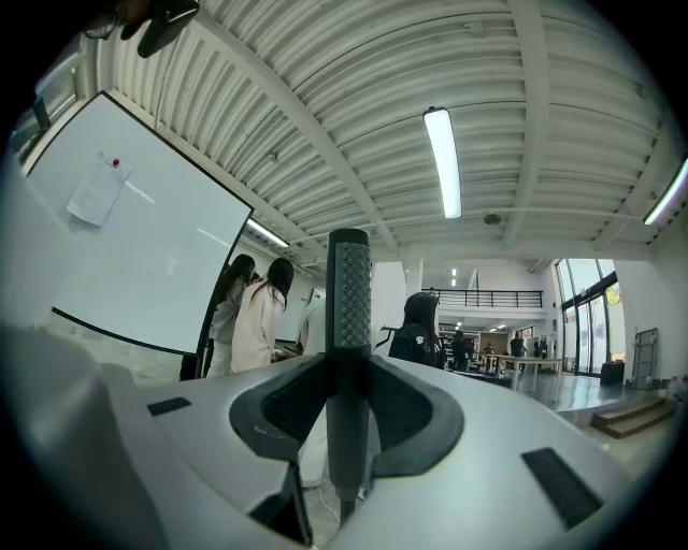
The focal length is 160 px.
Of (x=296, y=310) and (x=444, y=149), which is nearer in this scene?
(x=444, y=149)

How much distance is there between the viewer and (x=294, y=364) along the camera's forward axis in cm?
8.7

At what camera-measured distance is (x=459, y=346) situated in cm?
230.7

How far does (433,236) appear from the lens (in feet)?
8.019

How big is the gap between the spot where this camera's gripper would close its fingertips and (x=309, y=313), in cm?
81.3

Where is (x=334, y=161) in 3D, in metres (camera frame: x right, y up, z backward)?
(-0.137, 1.208, -1.463)

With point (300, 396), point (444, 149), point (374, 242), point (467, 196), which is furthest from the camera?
point (374, 242)

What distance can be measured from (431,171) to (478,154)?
512 millimetres

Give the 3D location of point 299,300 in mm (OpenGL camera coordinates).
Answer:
(-1478, -684, -4761)

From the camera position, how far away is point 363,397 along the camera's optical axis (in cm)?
9.5

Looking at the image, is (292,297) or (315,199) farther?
(292,297)

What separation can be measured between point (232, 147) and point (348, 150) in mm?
1539

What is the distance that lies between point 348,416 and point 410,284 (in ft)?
8.828

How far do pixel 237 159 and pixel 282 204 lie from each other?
1.004 meters

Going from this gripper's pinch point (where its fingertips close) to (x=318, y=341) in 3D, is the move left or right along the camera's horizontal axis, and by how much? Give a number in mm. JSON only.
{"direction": "left", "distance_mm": 147}

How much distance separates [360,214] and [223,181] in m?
2.285

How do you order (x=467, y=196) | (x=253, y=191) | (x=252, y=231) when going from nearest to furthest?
(x=467, y=196) < (x=253, y=191) < (x=252, y=231)

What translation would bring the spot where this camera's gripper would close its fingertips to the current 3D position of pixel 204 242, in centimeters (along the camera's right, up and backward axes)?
(-70.4, 23.0, -53.1)

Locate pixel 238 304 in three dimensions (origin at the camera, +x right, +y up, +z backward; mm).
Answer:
(-872, -212, -1129)

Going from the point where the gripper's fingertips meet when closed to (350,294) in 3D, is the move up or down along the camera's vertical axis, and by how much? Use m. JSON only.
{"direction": "up", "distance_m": 0.043}

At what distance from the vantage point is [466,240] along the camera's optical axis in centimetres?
226.1

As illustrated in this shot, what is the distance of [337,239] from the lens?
10.0cm

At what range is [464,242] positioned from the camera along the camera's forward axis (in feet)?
7.431

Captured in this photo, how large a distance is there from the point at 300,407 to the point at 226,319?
1.400 m

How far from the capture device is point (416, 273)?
2.577m

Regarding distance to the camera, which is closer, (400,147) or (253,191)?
(400,147)

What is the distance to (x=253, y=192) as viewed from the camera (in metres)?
2.270
